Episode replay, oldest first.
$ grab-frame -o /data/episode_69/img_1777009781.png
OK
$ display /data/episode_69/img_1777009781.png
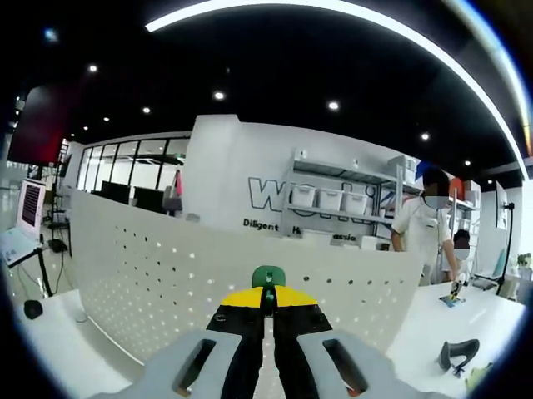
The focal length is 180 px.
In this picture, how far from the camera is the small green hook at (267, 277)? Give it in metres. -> around 0.12m
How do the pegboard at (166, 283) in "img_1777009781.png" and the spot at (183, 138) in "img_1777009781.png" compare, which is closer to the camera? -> the pegboard at (166, 283) in "img_1777009781.png"
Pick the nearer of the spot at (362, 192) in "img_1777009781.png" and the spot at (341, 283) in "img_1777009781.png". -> the spot at (341, 283) in "img_1777009781.png"
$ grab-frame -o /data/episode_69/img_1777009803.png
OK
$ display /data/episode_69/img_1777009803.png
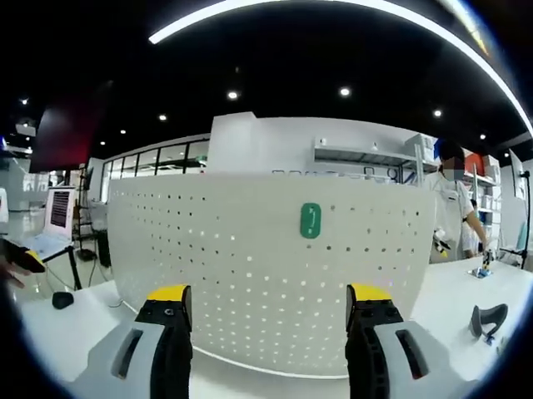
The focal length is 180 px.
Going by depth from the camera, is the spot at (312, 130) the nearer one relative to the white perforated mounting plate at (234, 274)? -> no
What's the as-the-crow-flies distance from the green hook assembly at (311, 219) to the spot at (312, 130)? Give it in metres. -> around 2.69m
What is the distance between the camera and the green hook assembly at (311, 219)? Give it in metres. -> around 0.21m
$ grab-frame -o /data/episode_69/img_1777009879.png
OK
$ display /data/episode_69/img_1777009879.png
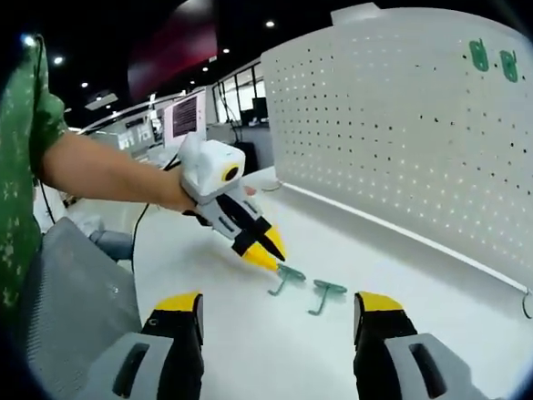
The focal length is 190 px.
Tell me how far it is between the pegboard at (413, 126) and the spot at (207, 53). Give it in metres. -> around 0.61m
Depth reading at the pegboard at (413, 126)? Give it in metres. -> around 0.20m
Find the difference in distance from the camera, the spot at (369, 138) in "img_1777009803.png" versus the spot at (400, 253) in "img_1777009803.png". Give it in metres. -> around 2.17m
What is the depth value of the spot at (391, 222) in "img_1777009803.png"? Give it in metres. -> around 0.19m
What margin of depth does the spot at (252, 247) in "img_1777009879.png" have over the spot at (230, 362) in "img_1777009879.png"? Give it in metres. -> around 0.09m
